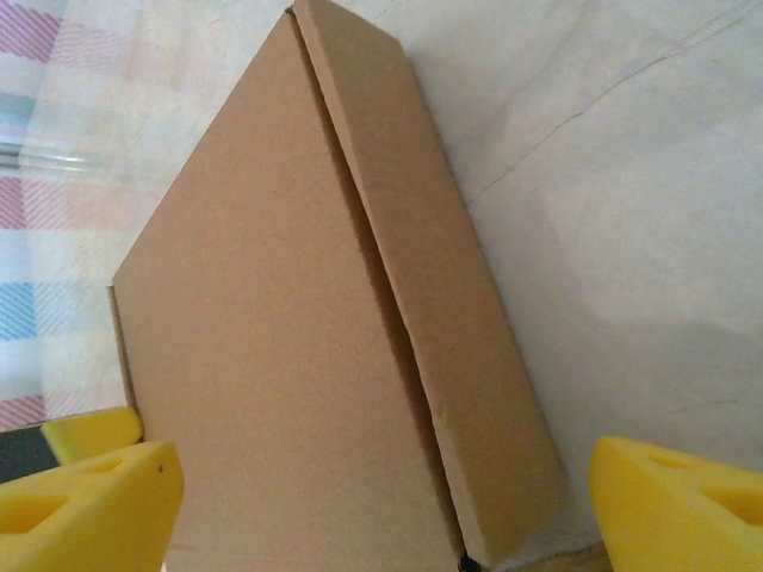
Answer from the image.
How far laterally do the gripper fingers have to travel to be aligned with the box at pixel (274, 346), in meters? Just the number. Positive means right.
-0.031
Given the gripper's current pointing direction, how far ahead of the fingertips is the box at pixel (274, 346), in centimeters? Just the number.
4.7
